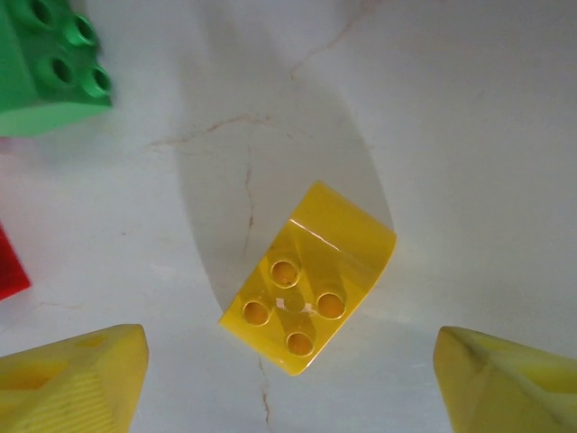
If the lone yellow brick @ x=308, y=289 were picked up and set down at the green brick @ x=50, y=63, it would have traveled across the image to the left.
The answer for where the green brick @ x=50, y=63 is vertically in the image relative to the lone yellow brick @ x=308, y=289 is up.
